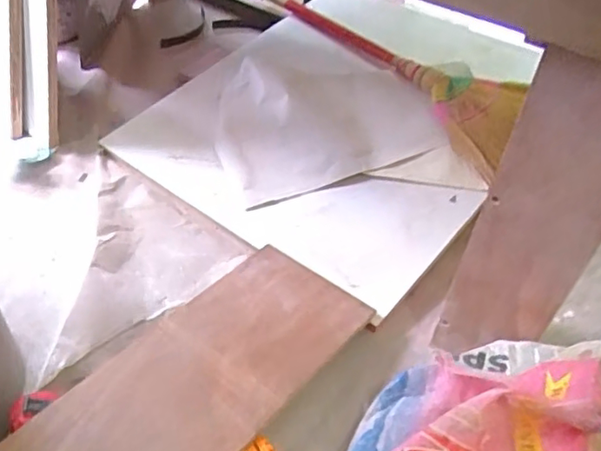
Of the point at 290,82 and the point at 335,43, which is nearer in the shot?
the point at 290,82

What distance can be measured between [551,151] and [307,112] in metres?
0.555

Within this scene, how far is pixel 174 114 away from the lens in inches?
40.88

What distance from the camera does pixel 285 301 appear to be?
30.56 inches

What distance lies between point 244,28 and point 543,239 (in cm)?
102.4

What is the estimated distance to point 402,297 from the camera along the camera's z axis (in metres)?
0.817

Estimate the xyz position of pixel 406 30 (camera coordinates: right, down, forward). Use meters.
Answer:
(0.232, -0.443, 1.354)

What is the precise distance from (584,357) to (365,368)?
24.7 centimetres

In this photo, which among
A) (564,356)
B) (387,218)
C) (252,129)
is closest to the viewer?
(564,356)

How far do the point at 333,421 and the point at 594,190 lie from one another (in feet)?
1.237

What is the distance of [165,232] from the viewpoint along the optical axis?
87.1cm

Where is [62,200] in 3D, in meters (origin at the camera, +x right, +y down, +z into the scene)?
(-0.401, -0.042, 0.912)

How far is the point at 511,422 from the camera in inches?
23.65

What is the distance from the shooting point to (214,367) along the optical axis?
66.1cm

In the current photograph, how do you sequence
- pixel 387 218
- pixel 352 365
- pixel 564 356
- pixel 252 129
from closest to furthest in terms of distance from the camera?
pixel 564 356 → pixel 352 365 → pixel 387 218 → pixel 252 129

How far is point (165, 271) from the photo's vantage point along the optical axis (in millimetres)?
815

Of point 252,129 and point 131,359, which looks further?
point 252,129

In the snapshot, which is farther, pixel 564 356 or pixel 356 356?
pixel 356 356

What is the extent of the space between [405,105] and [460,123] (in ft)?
0.340

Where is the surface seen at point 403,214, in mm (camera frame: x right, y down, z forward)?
(152, -18, 917)

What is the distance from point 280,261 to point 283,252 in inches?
0.62

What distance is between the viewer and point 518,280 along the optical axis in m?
0.630

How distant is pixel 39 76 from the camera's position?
3.113 feet
